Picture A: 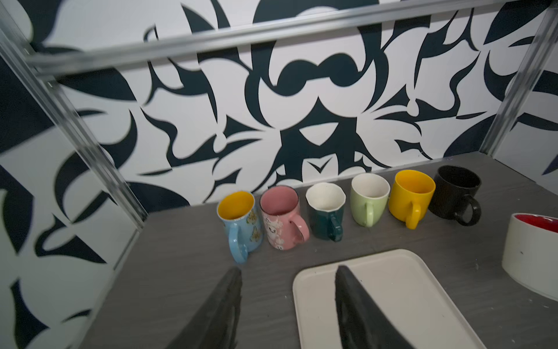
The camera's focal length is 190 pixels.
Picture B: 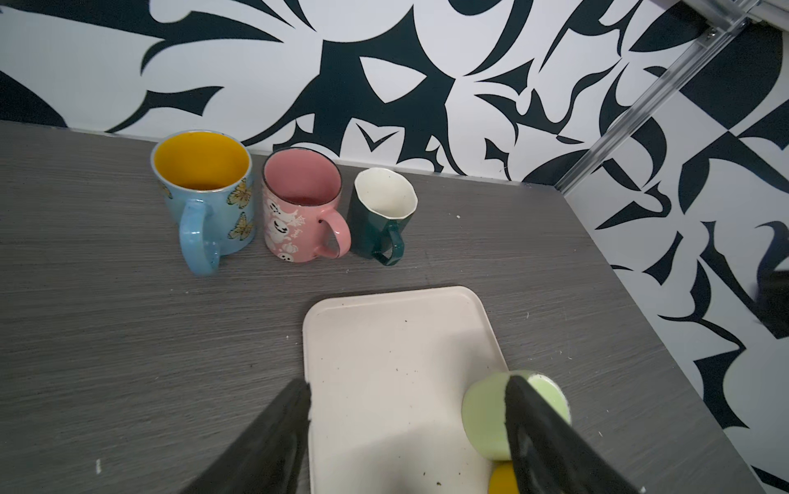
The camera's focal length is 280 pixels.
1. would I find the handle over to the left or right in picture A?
Right
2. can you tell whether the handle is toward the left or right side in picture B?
Left
